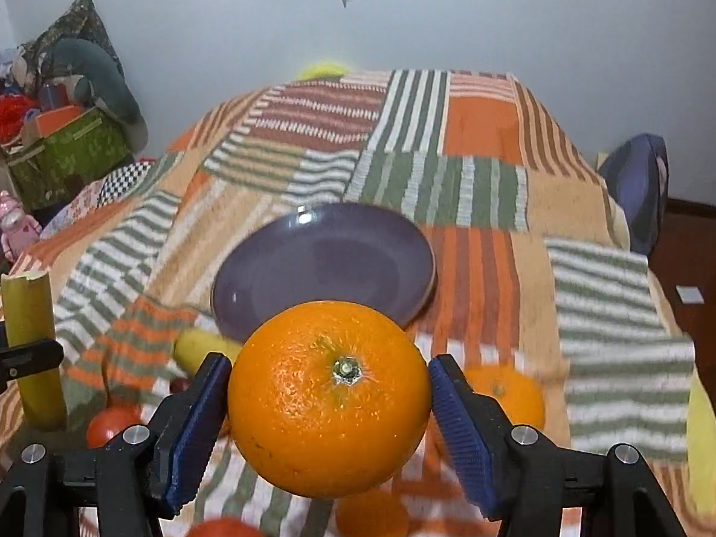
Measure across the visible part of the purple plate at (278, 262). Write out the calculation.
Actual size: about 19.5 cm
Edge pixels: (214, 279), (434, 257)
Size in pixels = sqrt((434 - 214)^2 + (279 - 257)^2) = 221 px
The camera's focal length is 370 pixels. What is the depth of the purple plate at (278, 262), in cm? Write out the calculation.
Depth = focal length * actual size / size in pixels = 370 * 19.5 / 221 = 32.6 cm
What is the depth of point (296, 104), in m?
0.555
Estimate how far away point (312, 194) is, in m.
0.435
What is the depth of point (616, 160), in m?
1.009
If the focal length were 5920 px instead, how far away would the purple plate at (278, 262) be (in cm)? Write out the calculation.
Depth = focal length * actual size / size in pixels = 5920 * 19.5 / 221 = 522.4 cm
